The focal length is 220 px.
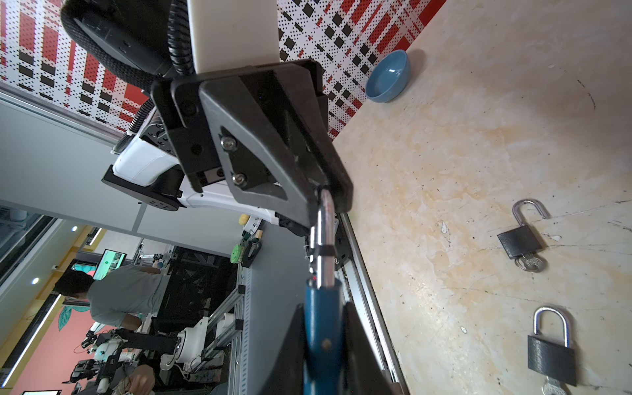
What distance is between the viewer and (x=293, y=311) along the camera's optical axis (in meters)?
0.54

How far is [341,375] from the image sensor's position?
6.4cm

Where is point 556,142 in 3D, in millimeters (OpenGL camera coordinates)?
(287, 58, -268)

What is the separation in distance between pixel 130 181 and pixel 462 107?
56.5cm

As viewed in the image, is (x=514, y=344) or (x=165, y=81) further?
(x=514, y=344)

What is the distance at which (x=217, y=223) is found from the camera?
933 millimetres

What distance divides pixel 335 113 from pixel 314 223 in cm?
65.9

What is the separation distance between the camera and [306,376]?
67mm

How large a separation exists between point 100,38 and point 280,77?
0.421 feet

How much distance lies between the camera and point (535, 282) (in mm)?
241

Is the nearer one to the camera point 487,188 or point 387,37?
point 487,188

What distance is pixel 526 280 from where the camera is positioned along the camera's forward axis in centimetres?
24.7

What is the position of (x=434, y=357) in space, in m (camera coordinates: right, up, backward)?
(0.149, -0.201, -0.289)

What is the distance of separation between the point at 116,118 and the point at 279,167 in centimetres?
75.1

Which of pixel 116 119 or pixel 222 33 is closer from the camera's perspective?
pixel 222 33

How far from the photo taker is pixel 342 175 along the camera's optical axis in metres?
0.09

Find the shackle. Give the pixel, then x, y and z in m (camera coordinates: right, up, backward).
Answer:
[323, 239], at (0.001, -0.015, -0.076)

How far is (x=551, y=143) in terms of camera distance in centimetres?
27.1
